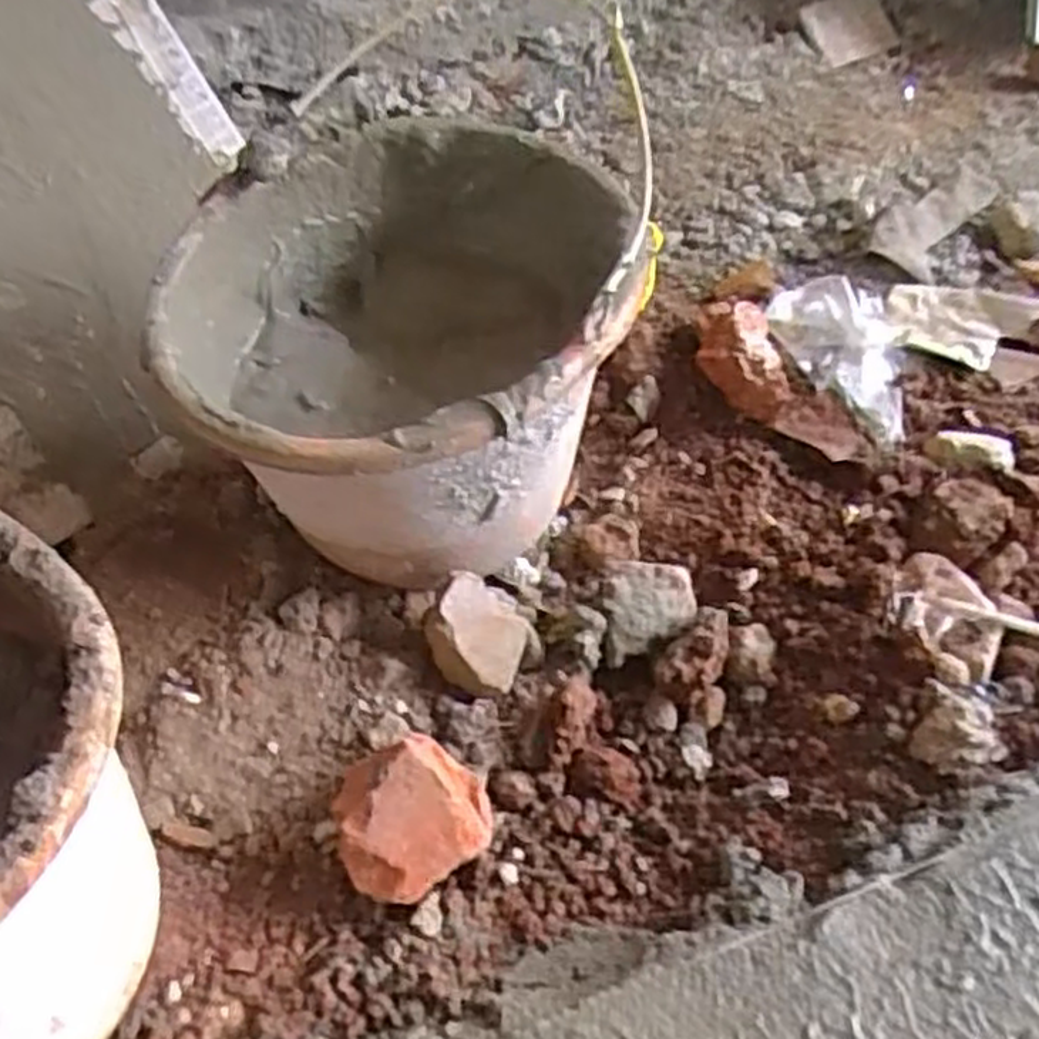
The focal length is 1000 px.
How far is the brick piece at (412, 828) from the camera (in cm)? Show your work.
Opposite edges: (348, 878), (482, 777)
Physical span ~ 9.0 cm
Apparent span = sqrt((482 - 348)**2 + (878 - 777)**2) = 168 px
Distance = focal length * physical span / apparent span = 1000 * 9.0 / 168 = 53.6 cm
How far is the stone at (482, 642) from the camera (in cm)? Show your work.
Opposite edges: (475, 575), (475, 696)
Physical span ~ 7.3 cm
Apparent span = 696 - 575 = 121 px
Distance = focal length * physical span / apparent span = 1000 * 7.3 / 121 = 60.3 cm
